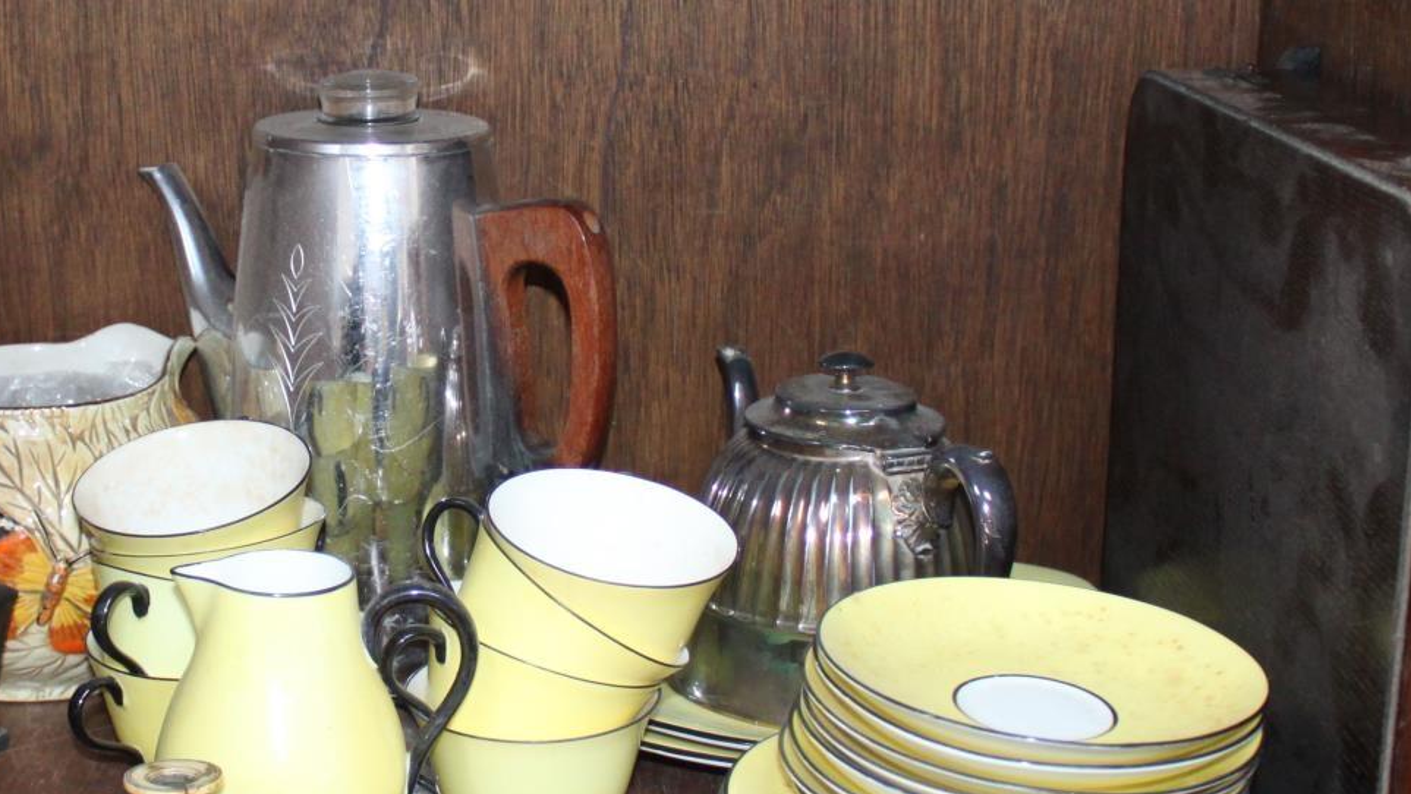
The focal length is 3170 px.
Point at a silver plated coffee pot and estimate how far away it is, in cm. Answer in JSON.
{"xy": [393, 312], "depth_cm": 118.1}
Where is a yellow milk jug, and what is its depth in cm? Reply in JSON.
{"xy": [302, 717], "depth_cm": 101.2}
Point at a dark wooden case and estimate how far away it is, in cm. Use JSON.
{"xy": [1375, 501], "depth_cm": 97.4}
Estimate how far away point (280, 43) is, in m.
1.266
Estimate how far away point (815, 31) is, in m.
1.268
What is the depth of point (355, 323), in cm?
118.1
